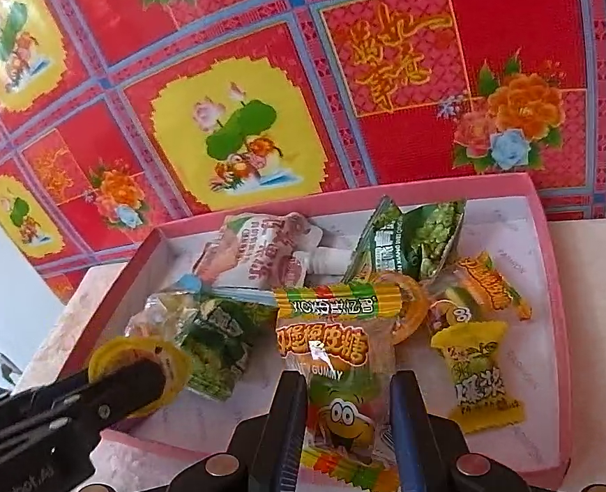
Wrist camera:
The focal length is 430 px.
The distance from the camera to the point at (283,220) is twenty-eight centimetres.
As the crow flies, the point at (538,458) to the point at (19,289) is seventy centimetres.
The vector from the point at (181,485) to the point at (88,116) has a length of twenty-nine centimetres.
